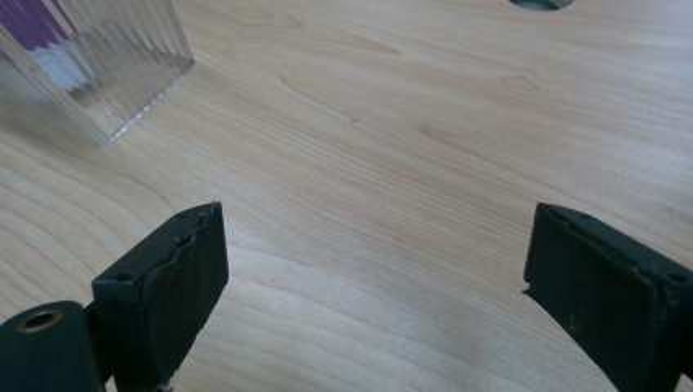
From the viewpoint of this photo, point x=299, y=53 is 229 millimetres away.
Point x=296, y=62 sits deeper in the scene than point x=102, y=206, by 48 millimetres.
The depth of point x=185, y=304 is 73 millimetres.
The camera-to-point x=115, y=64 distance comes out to 180 millimetres.
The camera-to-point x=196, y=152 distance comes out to 190 millimetres.
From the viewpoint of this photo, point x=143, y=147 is 195 millimetres away.
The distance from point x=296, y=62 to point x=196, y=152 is 85 millimetres.
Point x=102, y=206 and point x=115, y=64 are 73 millimetres apart.
